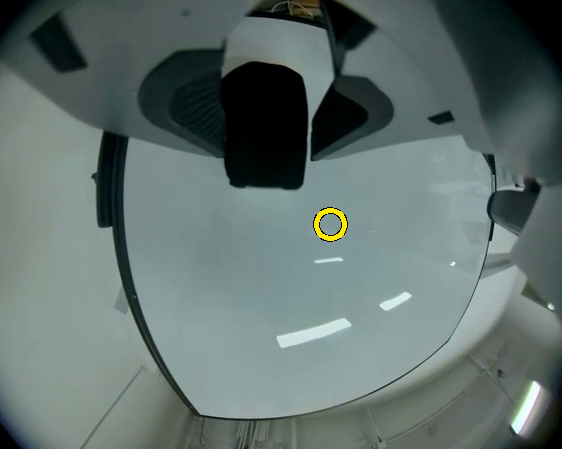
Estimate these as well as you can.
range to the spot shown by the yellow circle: 14.7 cm
